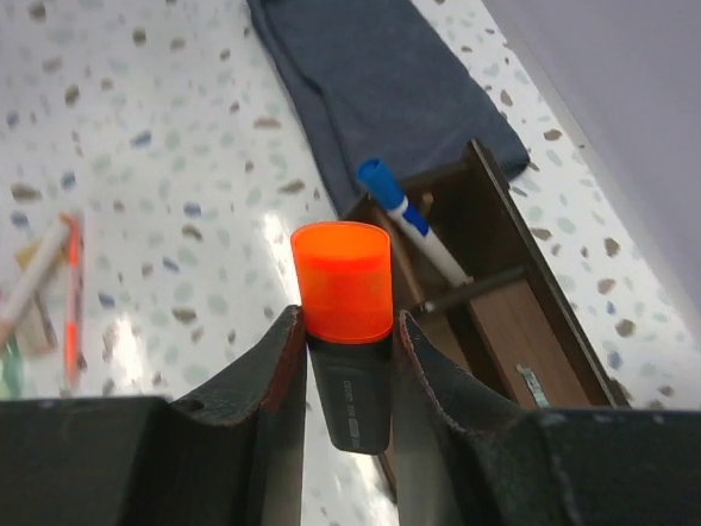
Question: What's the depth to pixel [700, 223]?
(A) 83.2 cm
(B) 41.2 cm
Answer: (B) 41.2 cm

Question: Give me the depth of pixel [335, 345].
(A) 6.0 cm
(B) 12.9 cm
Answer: (B) 12.9 cm

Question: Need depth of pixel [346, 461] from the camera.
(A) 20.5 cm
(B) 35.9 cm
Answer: (B) 35.9 cm

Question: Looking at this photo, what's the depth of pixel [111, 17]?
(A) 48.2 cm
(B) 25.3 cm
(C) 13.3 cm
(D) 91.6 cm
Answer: (A) 48.2 cm

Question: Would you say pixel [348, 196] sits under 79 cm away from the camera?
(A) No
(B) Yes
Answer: (B) Yes

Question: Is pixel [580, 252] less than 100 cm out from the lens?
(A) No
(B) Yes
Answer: (B) Yes

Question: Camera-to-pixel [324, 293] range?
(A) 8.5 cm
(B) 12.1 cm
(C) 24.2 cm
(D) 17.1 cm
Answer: (B) 12.1 cm

